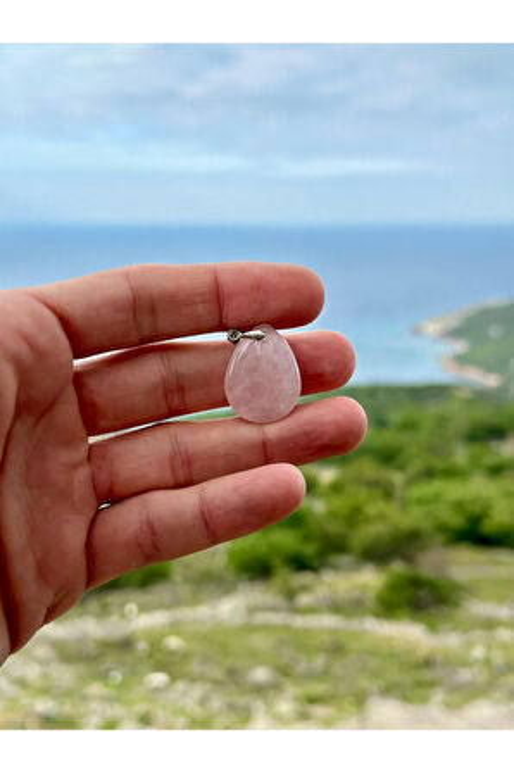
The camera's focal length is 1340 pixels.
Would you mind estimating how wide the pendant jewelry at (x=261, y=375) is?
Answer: 1.9 centimetres
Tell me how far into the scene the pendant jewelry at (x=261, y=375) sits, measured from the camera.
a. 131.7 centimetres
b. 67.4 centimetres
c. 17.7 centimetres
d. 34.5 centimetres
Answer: d
